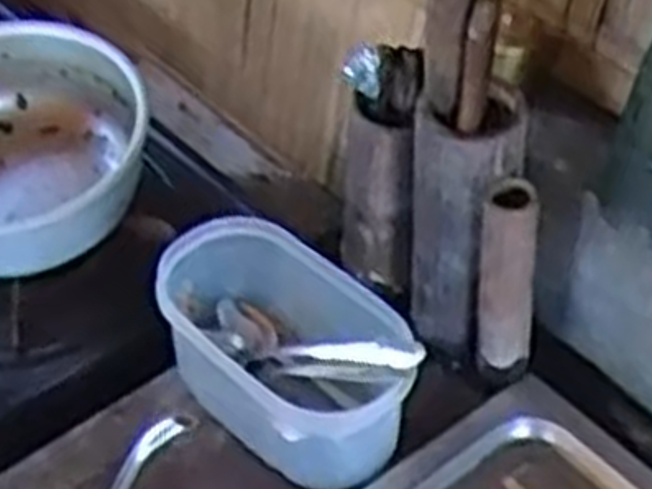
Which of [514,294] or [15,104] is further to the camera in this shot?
[15,104]

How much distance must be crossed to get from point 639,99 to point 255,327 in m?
0.276

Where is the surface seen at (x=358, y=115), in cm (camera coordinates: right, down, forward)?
(1.9, -7.6, 78.4)

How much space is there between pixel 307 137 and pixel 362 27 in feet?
0.370

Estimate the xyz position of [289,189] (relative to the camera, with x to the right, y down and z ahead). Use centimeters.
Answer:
(-2.9, -4.4, 104.7)

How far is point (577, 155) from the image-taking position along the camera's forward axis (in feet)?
2.502

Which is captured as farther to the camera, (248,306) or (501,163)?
(248,306)

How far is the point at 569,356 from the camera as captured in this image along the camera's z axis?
83.6 centimetres

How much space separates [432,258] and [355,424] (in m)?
0.120

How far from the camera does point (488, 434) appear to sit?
0.783 m

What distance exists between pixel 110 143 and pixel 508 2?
302 millimetres

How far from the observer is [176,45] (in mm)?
1140

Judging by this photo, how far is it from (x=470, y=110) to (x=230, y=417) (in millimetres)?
233

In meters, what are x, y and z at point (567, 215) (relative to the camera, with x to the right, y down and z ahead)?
(0.141, -0.017, 0.782)

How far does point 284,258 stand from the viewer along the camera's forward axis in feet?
2.601

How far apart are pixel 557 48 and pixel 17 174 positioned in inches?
15.60

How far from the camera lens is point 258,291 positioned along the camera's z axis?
2.676 feet

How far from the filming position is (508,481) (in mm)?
766

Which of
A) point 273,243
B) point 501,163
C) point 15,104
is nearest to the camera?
point 501,163

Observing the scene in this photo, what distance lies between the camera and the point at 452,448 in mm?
779

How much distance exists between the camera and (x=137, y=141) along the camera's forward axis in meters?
0.861

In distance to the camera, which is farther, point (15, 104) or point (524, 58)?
point (15, 104)

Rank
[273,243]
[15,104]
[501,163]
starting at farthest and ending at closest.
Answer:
[15,104] → [273,243] → [501,163]
